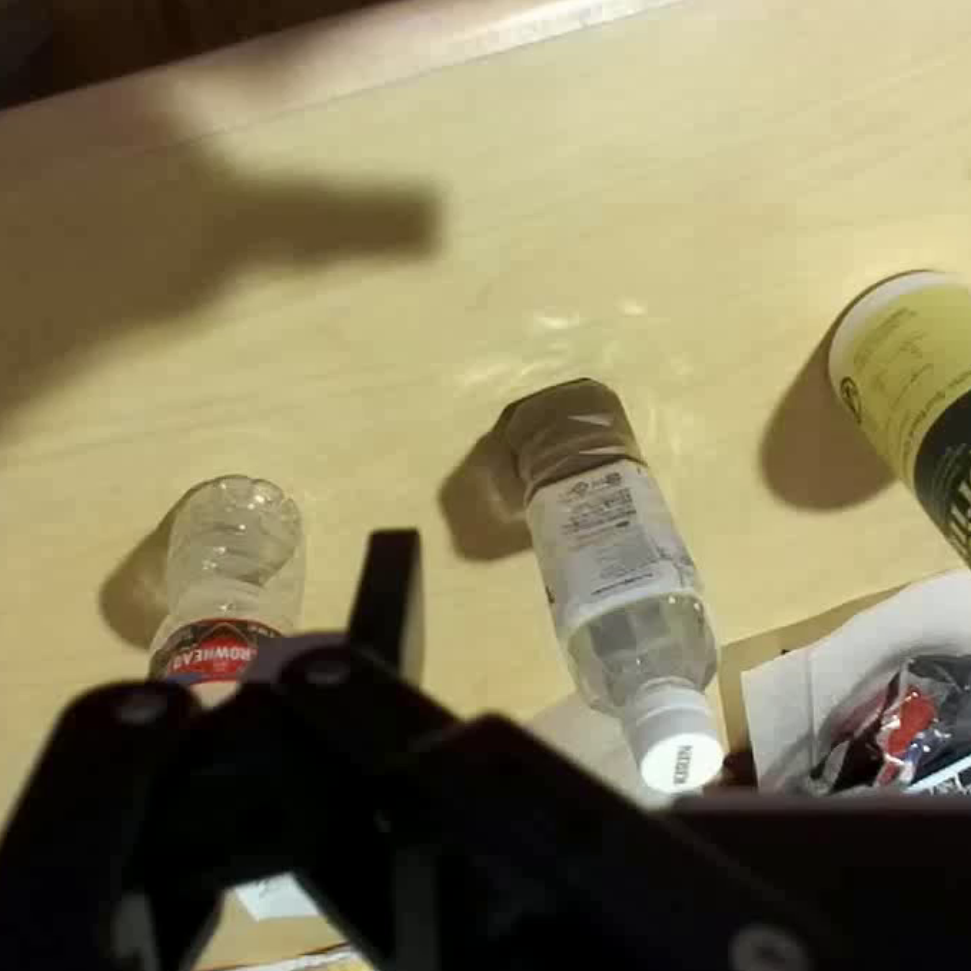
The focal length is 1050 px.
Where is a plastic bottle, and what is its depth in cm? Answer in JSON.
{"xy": [229, 579], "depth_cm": 45.7}
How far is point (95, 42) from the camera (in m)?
1.087
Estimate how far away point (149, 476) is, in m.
0.510
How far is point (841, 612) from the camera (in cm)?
63.0
